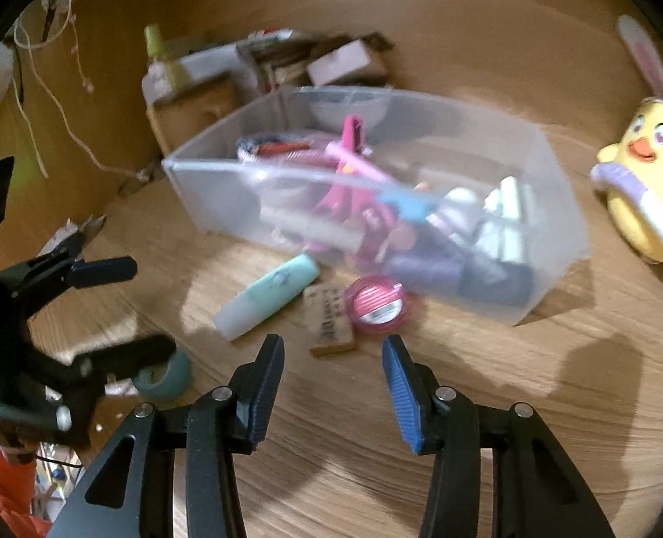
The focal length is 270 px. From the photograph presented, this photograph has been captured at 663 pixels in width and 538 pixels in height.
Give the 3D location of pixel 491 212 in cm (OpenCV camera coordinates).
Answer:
(6.2, -2.2, 9.0)

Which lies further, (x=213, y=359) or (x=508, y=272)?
(x=213, y=359)

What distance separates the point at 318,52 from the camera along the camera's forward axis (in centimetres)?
22.0

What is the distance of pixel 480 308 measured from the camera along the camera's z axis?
0.138 metres

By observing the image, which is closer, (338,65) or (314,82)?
(338,65)

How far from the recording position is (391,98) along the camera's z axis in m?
0.204

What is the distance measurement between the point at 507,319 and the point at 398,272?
73 mm

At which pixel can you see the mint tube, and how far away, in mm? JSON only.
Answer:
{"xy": [266, 296], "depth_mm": 154}

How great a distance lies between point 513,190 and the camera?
18.8 cm

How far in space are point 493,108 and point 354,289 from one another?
29.7cm

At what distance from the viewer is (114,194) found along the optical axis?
322 mm

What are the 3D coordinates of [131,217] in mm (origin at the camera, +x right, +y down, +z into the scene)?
(-249, -66, 266)

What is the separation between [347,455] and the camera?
0.105 meters

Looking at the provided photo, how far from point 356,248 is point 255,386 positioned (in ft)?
0.308

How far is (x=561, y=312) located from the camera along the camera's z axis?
0.431 ft

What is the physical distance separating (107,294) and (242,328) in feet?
0.546

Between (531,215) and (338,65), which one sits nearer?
(531,215)

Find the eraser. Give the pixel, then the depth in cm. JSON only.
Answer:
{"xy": [330, 320], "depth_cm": 14.2}

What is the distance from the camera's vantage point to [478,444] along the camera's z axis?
0.051 m

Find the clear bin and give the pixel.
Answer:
(552, 230)
